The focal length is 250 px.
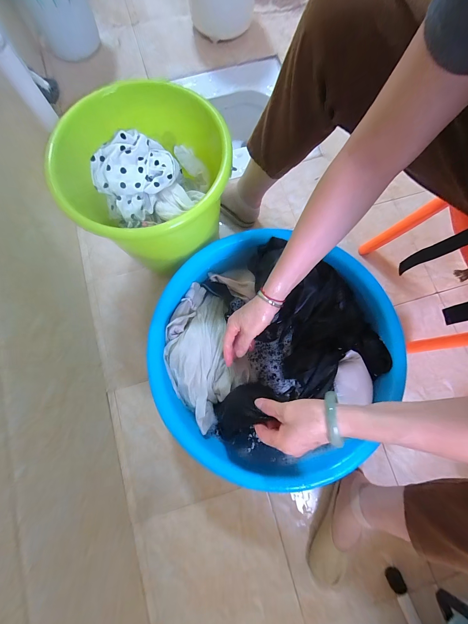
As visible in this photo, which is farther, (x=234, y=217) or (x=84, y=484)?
(x=234, y=217)

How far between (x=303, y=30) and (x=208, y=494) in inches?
33.22

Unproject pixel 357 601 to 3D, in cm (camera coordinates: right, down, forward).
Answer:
(26.8, 62.8, 55.2)

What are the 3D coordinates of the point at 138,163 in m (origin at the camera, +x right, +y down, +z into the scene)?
(-0.198, -0.309, 0.527)

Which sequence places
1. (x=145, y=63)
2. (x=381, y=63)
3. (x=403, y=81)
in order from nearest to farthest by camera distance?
1. (x=403, y=81)
2. (x=381, y=63)
3. (x=145, y=63)

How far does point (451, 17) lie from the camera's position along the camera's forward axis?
0.600ft

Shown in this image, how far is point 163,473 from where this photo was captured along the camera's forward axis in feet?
2.01

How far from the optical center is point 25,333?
441mm

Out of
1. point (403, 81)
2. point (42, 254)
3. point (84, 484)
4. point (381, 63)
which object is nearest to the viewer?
point (403, 81)

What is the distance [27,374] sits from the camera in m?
0.42

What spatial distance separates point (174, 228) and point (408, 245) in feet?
2.19

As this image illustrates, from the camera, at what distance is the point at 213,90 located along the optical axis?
2.835 ft

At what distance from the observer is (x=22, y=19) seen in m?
0.77

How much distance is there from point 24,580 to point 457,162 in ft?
2.60

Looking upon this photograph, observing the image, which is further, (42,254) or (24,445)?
(42,254)

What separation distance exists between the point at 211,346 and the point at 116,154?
434 mm

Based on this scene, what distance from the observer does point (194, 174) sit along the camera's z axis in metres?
0.58

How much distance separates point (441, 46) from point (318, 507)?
0.77 metres

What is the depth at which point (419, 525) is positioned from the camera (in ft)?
1.24

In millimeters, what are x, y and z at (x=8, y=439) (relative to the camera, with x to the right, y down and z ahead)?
(-312, 176, 352)

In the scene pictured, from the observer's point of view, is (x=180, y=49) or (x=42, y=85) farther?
(x=180, y=49)

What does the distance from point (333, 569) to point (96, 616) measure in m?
0.46

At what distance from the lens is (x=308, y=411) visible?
1.065ft
